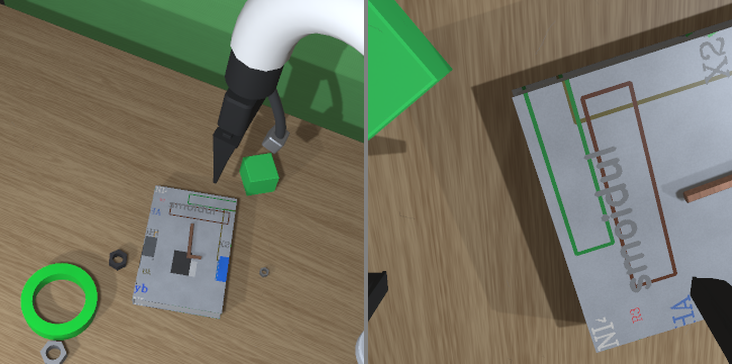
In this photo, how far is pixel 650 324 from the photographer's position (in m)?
0.216

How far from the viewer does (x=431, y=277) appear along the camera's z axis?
224 millimetres

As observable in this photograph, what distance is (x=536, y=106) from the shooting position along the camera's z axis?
0.583 feet

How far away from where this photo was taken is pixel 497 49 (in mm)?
193

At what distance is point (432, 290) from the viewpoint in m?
0.227

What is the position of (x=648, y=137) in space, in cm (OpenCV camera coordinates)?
(4.1, -1.8, 18.6)

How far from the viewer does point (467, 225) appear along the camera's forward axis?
0.217 meters

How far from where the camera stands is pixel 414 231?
0.216 meters

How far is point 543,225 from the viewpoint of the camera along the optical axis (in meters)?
0.221

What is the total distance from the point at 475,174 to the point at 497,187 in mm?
12

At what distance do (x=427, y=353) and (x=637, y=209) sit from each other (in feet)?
0.451

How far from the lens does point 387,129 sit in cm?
19.9

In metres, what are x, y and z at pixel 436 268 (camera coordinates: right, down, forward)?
(-0.057, 0.043, 0.223)

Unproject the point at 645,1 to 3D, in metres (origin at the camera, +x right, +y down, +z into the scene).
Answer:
(0.041, -0.077, 0.192)
